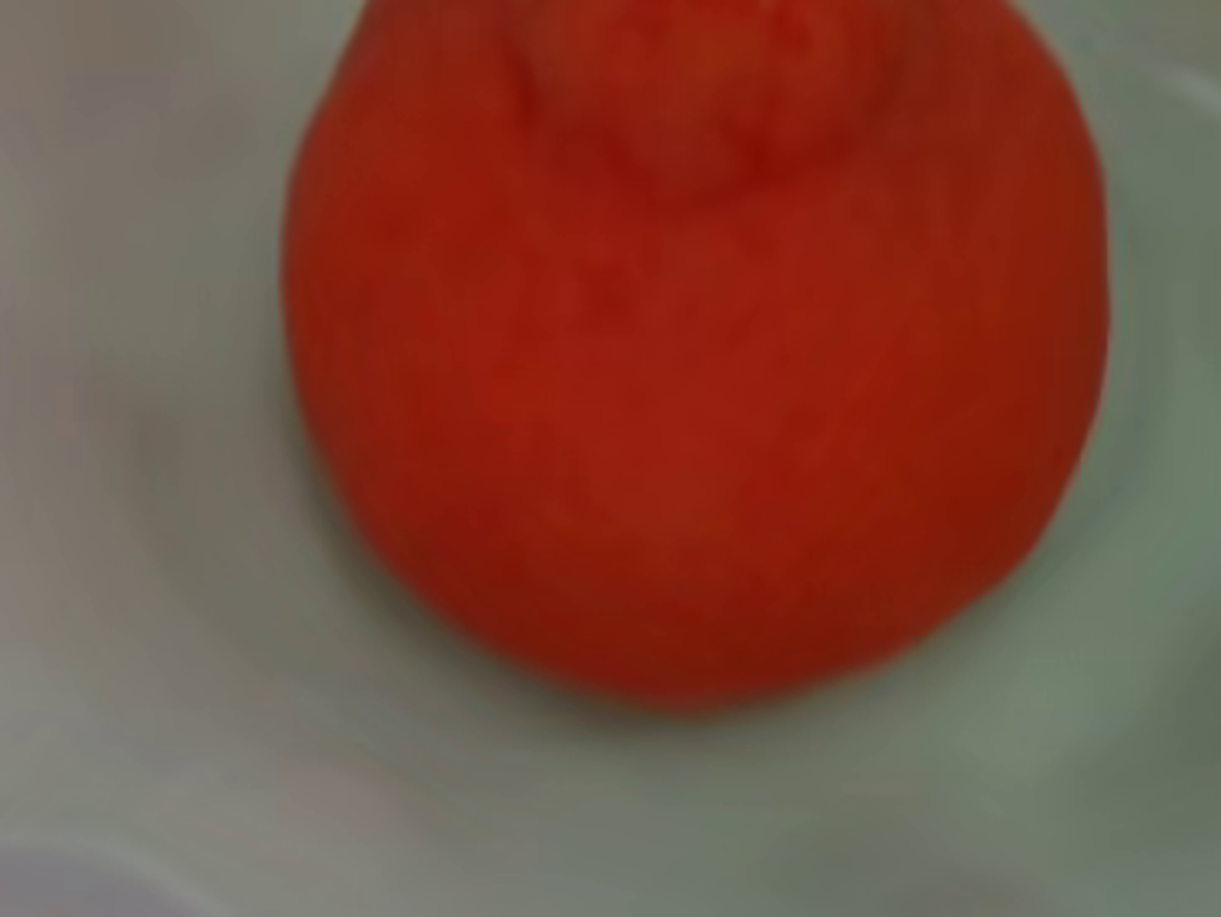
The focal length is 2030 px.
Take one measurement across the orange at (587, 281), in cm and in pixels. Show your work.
True size ≈ 7.7 cm
Endpoints: (286, 281), (1105, 281)
Size in the image = 1105 - 286 = 819 px
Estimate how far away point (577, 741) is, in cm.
20.6
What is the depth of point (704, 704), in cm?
19.8
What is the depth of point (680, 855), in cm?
19.6
